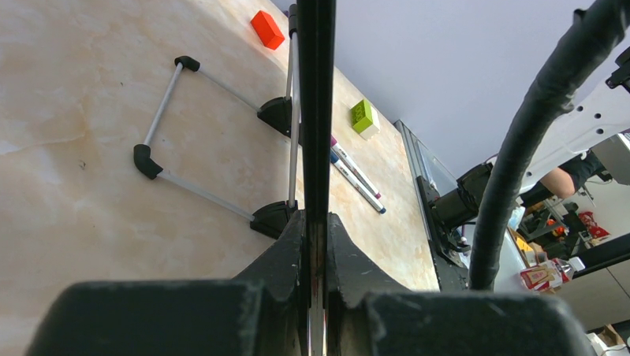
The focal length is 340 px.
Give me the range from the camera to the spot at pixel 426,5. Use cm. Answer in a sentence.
The spot at pixel 426,5 sits about 70.1 centimetres away.
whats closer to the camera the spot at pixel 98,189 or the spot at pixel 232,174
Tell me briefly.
The spot at pixel 98,189, it seems.
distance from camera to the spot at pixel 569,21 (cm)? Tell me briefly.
Around 71.6 centimetres.
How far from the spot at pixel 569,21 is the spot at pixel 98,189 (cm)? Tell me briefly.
Best guess: 91.3 centimetres.
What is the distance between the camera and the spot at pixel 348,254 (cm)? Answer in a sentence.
The depth is 9.2 centimetres.
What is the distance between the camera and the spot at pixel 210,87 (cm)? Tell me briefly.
Roughly 34.7 centimetres.
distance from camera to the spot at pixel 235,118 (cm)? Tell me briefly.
Somewhere near 34.7 centimetres.
